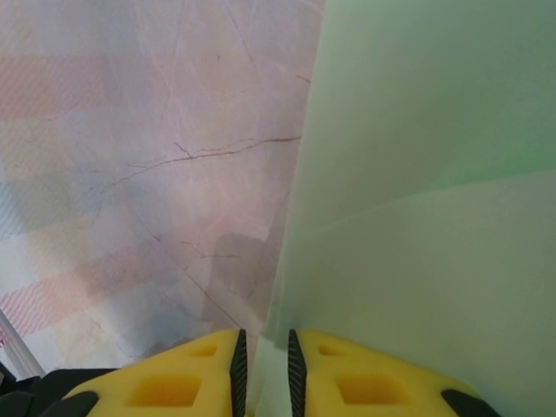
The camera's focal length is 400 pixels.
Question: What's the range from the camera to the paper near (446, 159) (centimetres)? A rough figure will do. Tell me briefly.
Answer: 6 centimeters from the camera.

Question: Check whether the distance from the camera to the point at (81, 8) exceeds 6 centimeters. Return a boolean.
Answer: True

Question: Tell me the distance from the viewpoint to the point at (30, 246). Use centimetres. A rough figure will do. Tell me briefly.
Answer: Its depth is about 27 centimeters.

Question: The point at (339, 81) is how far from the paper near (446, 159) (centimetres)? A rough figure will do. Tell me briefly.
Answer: 2 centimeters

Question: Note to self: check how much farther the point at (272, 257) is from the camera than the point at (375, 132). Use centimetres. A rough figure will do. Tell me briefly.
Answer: It's 3 centimeters farther away.

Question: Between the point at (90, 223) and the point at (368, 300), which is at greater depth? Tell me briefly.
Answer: It would be the point at (90, 223).

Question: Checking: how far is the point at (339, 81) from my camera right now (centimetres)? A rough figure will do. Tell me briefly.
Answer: I'd say 7 centimeters.

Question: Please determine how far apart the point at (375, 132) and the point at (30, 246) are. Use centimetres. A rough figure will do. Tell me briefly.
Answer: My estimate is 28 centimeters.

